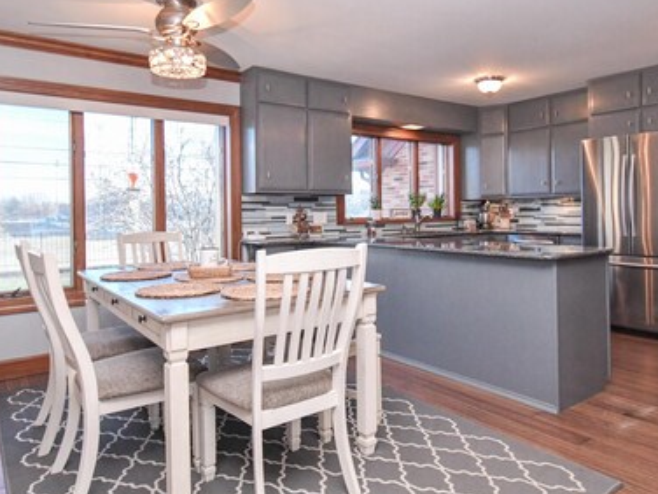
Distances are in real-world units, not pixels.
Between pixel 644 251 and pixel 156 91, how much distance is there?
4205 millimetres

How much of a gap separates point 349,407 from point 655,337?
2991 mm

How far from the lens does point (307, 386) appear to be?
2098 mm

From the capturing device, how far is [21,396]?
3344 millimetres

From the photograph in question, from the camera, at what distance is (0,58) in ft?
11.7

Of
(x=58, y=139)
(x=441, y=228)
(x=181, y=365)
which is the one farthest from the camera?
(x=441, y=228)

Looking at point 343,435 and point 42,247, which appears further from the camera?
point 42,247

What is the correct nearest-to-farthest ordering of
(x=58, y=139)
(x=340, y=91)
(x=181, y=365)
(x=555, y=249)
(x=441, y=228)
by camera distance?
(x=181, y=365) → (x=555, y=249) → (x=58, y=139) → (x=340, y=91) → (x=441, y=228)

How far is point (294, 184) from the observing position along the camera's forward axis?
4.65m

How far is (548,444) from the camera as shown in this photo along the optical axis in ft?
8.20

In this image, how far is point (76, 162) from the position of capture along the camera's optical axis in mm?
3941

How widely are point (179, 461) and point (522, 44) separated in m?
3.48

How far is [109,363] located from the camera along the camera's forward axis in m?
2.30

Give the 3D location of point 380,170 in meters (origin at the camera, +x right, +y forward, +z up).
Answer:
(0.57, 5.70, 0.84)

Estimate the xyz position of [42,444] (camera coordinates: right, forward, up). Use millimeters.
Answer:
(-1299, 2538, -890)

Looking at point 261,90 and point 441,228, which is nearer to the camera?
point 261,90

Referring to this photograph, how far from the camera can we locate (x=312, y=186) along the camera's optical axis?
4769mm

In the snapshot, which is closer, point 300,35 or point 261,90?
point 300,35

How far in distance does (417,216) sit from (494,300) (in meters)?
2.19

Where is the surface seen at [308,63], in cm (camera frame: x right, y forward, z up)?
(-16, 429, 152)

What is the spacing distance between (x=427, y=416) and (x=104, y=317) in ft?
7.83

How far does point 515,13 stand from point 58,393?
10.5 feet

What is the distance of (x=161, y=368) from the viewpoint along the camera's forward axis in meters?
2.27
